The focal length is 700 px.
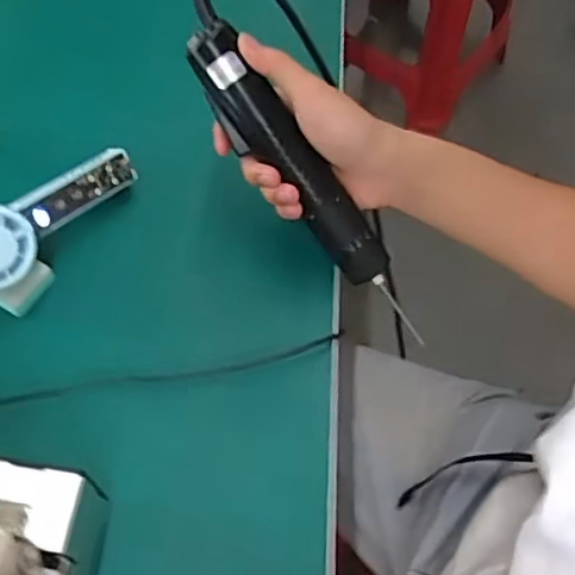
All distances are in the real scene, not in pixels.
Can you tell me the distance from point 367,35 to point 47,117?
1.216 meters

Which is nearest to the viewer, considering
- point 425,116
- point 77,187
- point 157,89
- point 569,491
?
point 569,491

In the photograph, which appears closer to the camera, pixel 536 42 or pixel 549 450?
pixel 549 450

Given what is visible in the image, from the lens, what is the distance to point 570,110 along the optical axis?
158.6 centimetres

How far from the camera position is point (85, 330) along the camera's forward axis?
0.504 metres

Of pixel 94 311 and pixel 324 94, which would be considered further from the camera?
pixel 94 311

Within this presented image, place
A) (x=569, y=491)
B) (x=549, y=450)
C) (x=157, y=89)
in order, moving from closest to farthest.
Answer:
(x=569, y=491)
(x=549, y=450)
(x=157, y=89)

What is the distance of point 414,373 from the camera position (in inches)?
29.37

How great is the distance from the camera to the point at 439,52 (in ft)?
4.763

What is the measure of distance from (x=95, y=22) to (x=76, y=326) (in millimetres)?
321

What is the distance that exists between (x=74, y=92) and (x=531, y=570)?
55.3cm

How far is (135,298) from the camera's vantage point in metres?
0.531

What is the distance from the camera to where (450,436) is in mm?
656

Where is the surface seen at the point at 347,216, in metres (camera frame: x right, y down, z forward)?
(0.040, -0.050, 0.477)

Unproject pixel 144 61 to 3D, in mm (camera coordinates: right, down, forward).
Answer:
(-146, -231, 695)

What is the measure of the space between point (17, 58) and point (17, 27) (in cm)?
2.8

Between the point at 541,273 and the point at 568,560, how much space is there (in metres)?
0.188

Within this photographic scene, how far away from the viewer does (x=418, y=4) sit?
167.5 cm

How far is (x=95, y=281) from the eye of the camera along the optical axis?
0.538m

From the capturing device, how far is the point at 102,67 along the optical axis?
2.204 ft

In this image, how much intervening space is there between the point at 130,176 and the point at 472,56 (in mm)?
1240

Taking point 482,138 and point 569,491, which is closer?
point 569,491

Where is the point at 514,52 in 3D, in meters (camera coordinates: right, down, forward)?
(0.523, -0.543, 1.600)
